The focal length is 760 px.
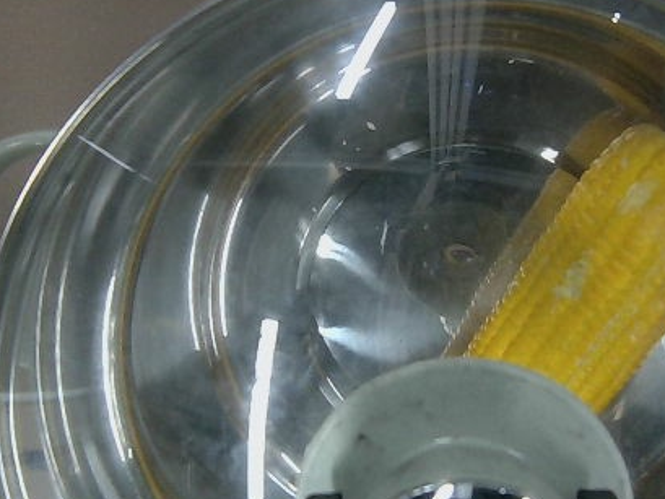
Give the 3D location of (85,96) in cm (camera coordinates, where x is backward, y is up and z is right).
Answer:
(-34.1, 6.6, -10.7)

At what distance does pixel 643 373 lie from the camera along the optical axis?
0.265 meters

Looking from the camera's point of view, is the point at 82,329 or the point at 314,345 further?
the point at 314,345

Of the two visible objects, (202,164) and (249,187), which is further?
(249,187)

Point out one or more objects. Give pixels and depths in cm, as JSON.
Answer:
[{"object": "corn", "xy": [620, 278], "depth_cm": 22.4}]

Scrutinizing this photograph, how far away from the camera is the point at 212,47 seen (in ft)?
0.649

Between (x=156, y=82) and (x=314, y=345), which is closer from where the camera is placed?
(x=156, y=82)

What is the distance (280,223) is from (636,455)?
156 millimetres

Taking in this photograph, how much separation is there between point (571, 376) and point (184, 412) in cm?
12.3

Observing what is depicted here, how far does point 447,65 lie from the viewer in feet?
0.780

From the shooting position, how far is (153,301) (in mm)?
235

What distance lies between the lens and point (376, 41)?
8.57 inches

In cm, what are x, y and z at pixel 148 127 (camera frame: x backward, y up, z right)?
(-20.6, 3.2, -4.8)

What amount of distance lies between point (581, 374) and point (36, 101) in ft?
0.845

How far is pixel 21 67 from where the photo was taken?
34.2 cm

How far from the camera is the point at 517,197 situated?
28.3 centimetres

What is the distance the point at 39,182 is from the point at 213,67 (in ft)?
0.173

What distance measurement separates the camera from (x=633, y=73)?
0.220 m
